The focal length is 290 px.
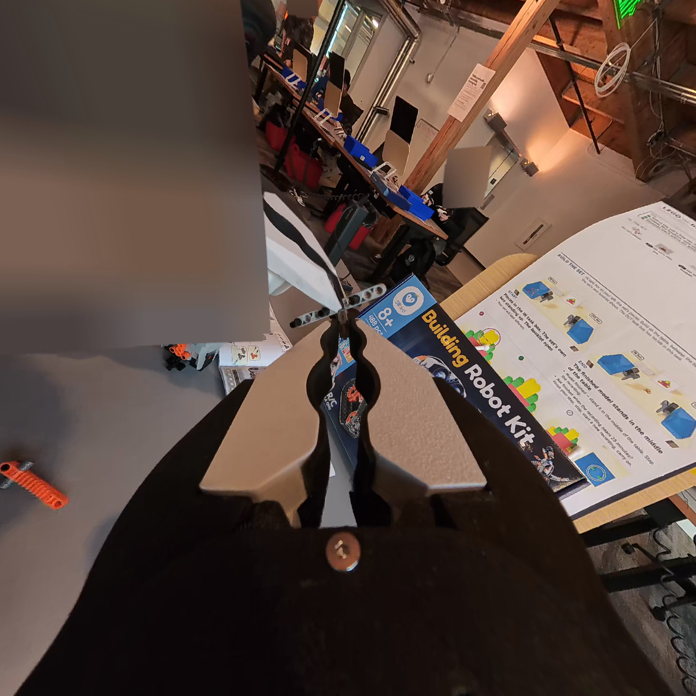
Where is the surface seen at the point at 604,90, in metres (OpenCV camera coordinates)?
(2.971, -2.984, 3.388)

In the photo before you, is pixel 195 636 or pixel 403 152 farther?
pixel 403 152

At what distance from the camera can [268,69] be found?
4076mm

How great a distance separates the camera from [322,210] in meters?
3.41

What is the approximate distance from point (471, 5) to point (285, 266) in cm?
768.6

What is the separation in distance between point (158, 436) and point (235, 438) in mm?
307

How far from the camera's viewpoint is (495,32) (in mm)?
4569

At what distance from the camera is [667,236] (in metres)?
0.40

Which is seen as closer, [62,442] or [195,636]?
[195,636]

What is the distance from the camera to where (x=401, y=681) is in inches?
1.48

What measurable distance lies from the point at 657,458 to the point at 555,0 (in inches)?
158.37

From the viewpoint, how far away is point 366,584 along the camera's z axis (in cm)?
4.6

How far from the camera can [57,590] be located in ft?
0.70

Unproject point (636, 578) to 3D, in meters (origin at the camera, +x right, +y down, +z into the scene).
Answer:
(1.302, 1.041, 1.320)

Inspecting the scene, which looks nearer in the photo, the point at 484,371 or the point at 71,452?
the point at 71,452

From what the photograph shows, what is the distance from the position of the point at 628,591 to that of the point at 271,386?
9.390ft

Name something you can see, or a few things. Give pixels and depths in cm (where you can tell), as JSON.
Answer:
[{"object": "open booklet", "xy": [244, 361], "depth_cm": 43.7}, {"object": "holed beam", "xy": [361, 297], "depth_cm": 19.1}, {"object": "pin", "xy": [342, 318]}]

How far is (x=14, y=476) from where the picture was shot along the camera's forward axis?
230 millimetres
